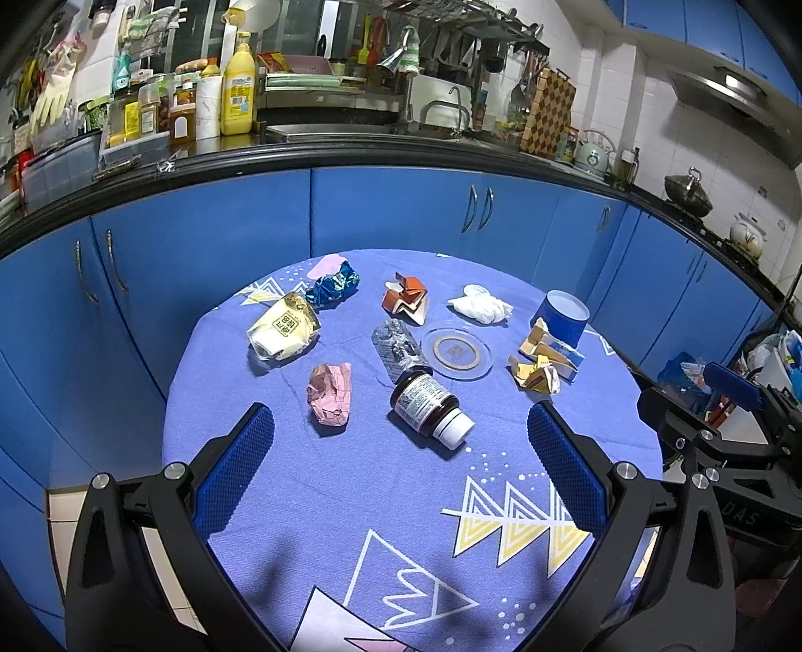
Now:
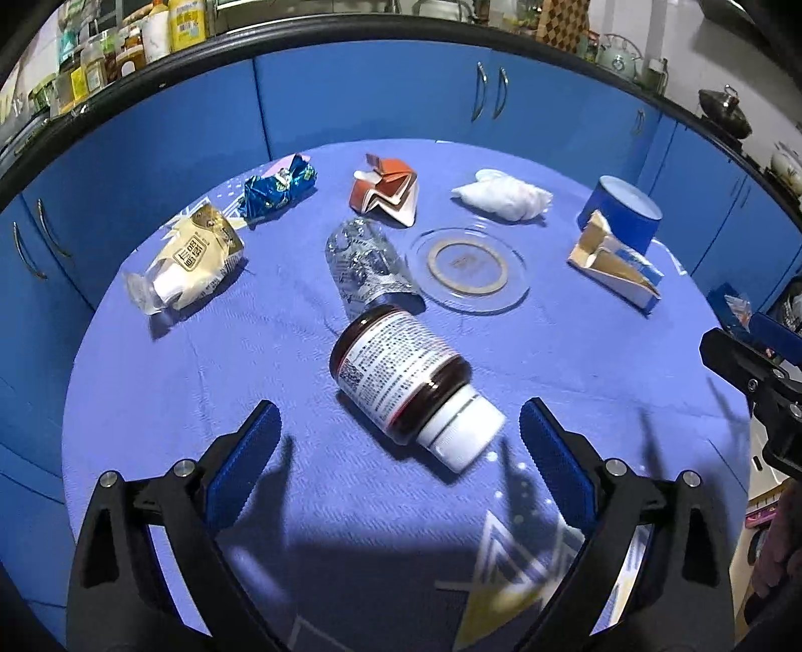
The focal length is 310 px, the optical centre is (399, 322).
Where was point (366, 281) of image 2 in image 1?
[403, 358]
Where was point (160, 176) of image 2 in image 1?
[225, 246]
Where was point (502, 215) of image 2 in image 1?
[479, 320]
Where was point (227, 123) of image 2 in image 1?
[285, 216]
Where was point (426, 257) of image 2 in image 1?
[432, 346]
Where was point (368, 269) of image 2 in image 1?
[404, 351]
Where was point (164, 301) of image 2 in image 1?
[270, 354]
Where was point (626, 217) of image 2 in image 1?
[560, 321]
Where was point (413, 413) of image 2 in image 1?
[432, 419]
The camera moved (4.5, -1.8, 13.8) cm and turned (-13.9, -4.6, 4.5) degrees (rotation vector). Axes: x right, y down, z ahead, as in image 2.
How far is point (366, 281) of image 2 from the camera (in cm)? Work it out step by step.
Match in image 1: (403, 358)
Lens distortion: small
Corrected for the turn = (403, 358) rotated by (13.9, 4.6, -4.5) degrees = (428, 281)
Parallax in x = 428 − 366 = 62 px
Pixels from centre = 428 − 399 = 29 px
Depth = (focal length × move right − pixels from centre × move ahead) ÷ parallax = (310 × 4.5 − 29 × 13.8) ÷ 62 = (1395 − 400.2) ÷ 62 = 994.8 ÷ 62 = 16.0 cm
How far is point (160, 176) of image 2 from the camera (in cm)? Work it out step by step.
Match in image 1: (225, 246)
Lens distortion: too large to triangulate
Depth ≈ 26.8 cm
